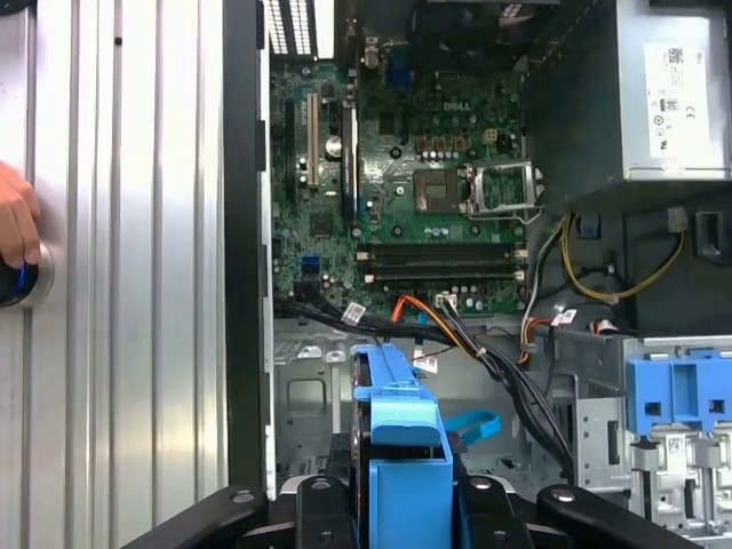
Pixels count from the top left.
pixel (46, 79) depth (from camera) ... 43.5cm
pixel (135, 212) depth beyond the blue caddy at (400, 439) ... 32.1cm
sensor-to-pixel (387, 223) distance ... 43.1cm
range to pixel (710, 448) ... 28.9cm
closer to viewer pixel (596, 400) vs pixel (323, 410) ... pixel (596, 400)
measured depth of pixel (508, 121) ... 44.1cm
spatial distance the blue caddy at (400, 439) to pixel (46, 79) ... 50.8cm
